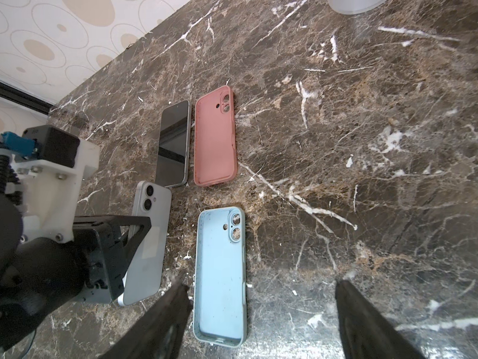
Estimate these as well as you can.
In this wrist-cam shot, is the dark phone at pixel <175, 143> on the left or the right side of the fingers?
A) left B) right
A

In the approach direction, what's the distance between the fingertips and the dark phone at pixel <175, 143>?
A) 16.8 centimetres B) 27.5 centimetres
B

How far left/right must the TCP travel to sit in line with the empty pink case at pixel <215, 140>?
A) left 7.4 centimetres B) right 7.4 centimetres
A

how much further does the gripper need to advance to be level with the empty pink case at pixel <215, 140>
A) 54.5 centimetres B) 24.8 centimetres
B

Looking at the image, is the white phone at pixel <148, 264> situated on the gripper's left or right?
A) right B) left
B

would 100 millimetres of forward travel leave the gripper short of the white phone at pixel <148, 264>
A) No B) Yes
B

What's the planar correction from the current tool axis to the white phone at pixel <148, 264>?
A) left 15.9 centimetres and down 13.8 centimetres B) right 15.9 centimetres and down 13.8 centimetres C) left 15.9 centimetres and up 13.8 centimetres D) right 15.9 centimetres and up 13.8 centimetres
A

